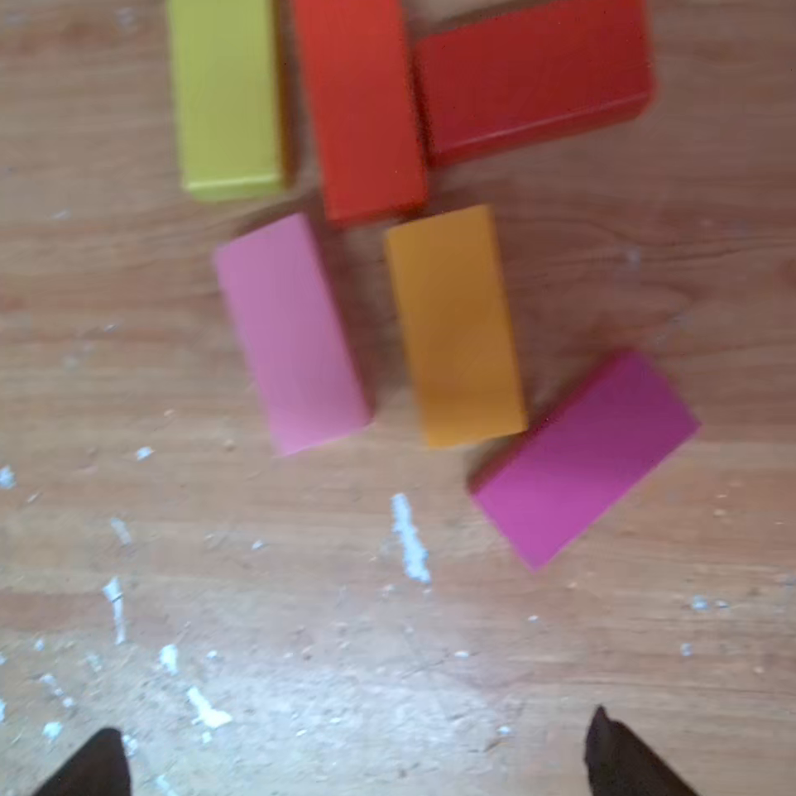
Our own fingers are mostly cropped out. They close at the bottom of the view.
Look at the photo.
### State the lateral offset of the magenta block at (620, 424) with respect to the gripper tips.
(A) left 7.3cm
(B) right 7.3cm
B

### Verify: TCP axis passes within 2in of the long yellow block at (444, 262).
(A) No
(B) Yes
A

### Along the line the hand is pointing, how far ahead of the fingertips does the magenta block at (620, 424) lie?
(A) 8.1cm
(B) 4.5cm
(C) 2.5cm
A

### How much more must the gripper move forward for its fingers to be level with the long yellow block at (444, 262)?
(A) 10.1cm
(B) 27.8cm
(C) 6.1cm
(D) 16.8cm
A

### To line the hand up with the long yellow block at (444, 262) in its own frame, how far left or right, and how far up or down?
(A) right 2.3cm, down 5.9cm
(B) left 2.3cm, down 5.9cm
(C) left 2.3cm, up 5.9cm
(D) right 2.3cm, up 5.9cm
D

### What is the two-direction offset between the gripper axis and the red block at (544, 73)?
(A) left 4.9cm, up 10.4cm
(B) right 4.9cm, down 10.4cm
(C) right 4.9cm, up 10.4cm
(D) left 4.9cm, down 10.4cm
C

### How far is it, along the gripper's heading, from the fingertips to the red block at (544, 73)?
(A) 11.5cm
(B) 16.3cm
A

